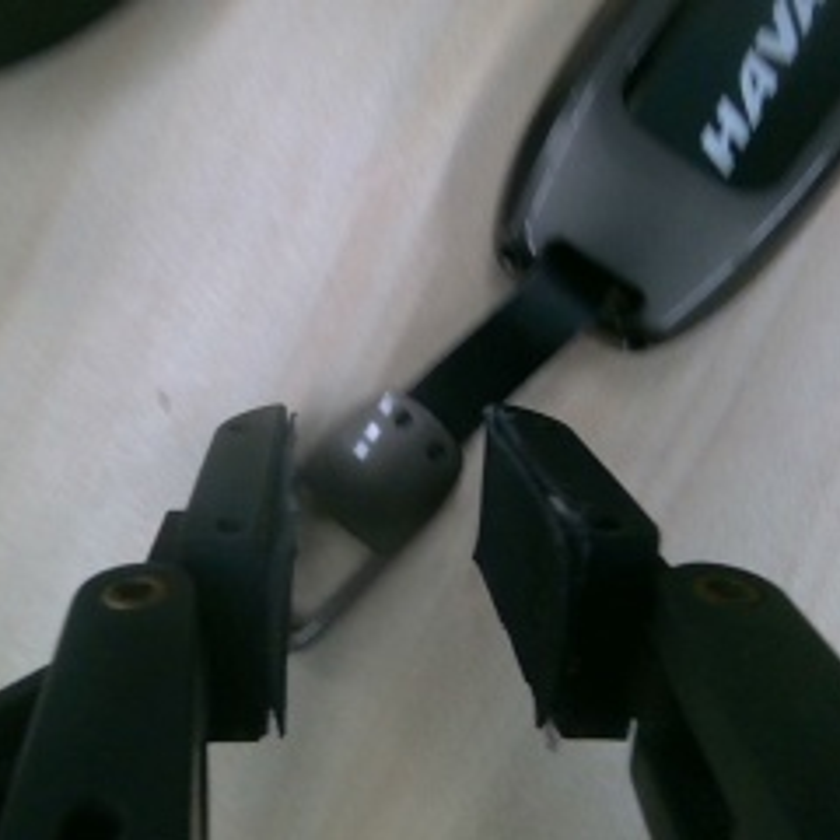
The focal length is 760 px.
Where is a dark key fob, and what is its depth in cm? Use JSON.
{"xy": [715, 96], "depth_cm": 10.5}
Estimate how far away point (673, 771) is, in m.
0.064
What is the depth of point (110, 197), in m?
0.119
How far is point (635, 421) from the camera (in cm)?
11.8
